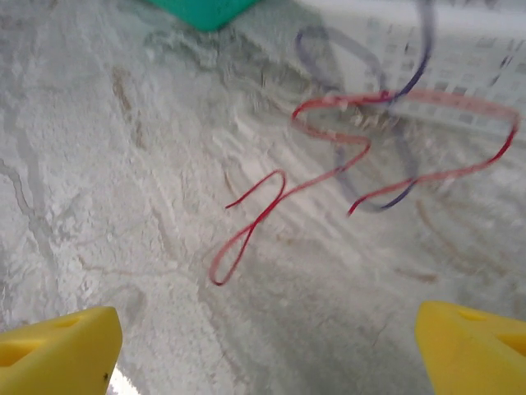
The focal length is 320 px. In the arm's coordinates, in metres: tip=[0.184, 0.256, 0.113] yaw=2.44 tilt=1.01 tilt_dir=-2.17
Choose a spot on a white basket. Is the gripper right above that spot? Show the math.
White basket: pixel (477, 61)
Spot straight below the gripper: (296, 355)
Gap right in the picture ≈ 0.102 m
Gap up in the picture ≈ 0.116 m
Picture right, in the arm's axes = (cos(yaw), sin(yaw)) = (cos(2.44), sin(2.44)) = (-0.764, 0.645)
Picture up, in the arm's axes = (-sin(yaw), cos(yaw)) = (-0.645, -0.764)
Move = gap right × picture right + gap up × picture up = 0.102 × (-0.764, 0.645) + 0.116 × (-0.645, -0.764) = (-0.153, -0.023) m
New position = tip + move = (0.184, 0.256) + (-0.153, -0.023) = (0.031, 0.233) m
Length of the move = √((-0.153)² + (-0.023)²) = 0.155 m
Lined up (within 0.02 m)? 0.155 ≥ 0.02, so no
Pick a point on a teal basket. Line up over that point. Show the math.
Teal basket: pixel (207, 16)
Spot straight below the gripper: (296, 355)
Gap right in the picture ≈ -0.063 m
Gap up in the picture ≈ 0.290 m
Picture right, in the arm's axes = (cos(yaw), sin(yaw)) = (cos(2.44), sin(2.44)) = (-0.764, 0.645)
Picture up, in the arm's axes = (-sin(yaw), cos(yaw)) = (-0.645, -0.764)
Move = gap right × picture right + gap up × picture up = -0.063 × (-0.764, 0.645) + 0.290 × (-0.645, -0.764) = (-0.139, -0.262) m
New position = tip + move = (0.184, 0.256) + (-0.139, -0.262) = (0.045, -0.006) m
Length of the move = √((-0.139)² + (-0.262)²) = 0.297 m
Lined up to begin with (within 0.02 m)? 0.297 ≥ 0.02, so no
